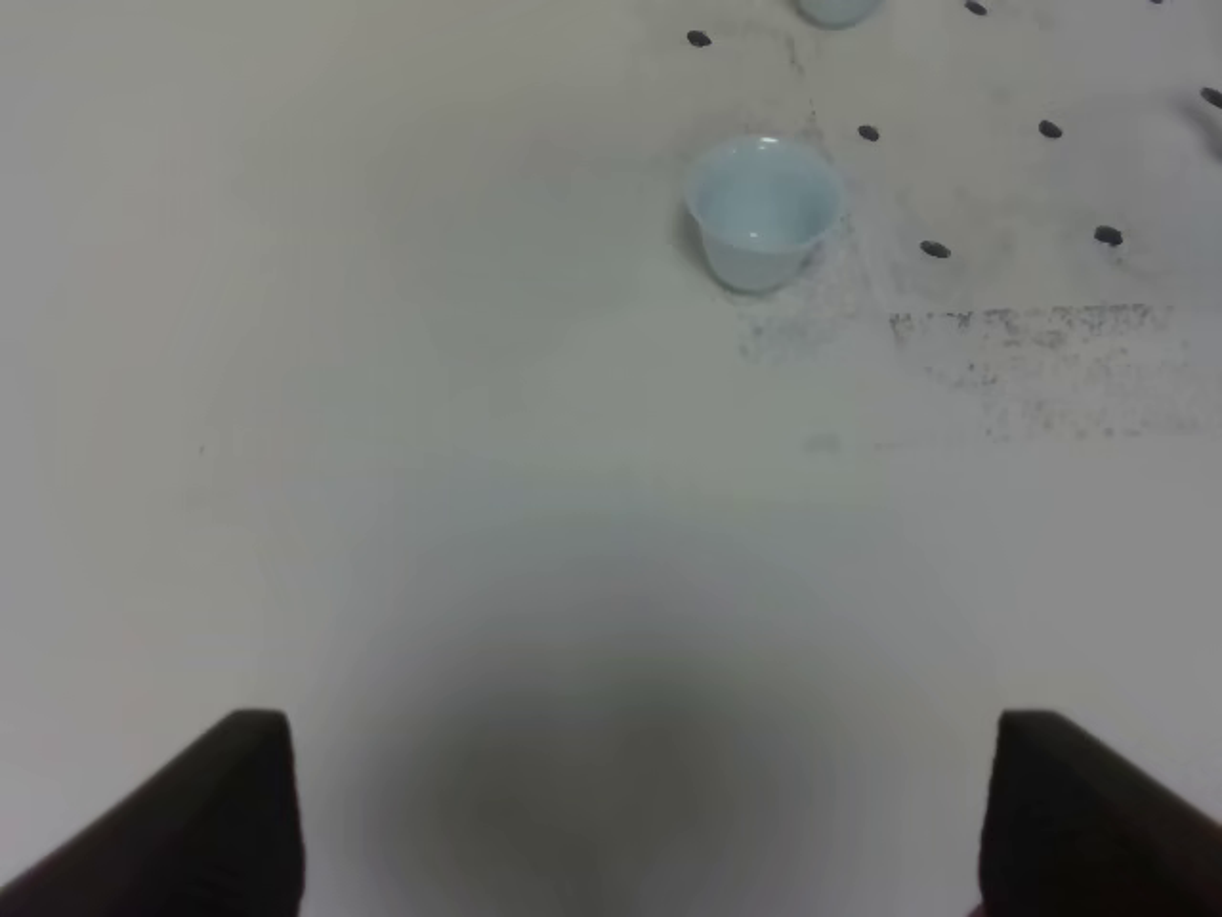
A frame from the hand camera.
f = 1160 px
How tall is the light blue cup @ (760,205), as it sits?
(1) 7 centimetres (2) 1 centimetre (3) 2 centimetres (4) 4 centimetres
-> 4
